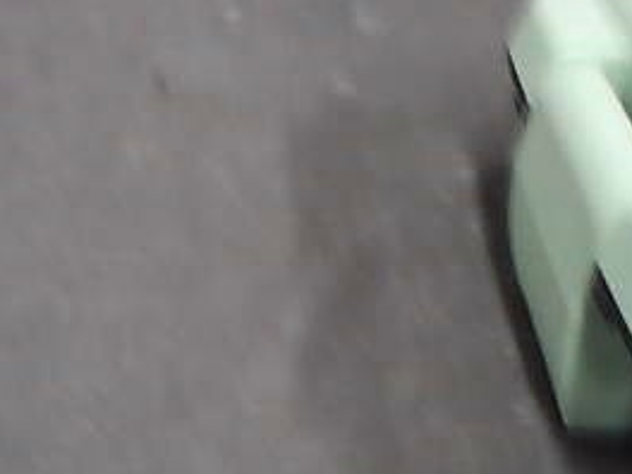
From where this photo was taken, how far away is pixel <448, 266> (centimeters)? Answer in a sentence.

It's about 36.4 centimeters away.

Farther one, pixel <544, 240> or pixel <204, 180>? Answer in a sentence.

Pixel <204, 180> is further away.

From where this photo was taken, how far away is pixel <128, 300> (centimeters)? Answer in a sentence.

That's 33.0 centimeters.

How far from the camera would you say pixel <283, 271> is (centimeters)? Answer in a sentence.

I'd say 35.1 centimeters.

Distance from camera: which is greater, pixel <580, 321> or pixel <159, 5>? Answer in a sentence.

Pixel <159, 5> sits farther back.

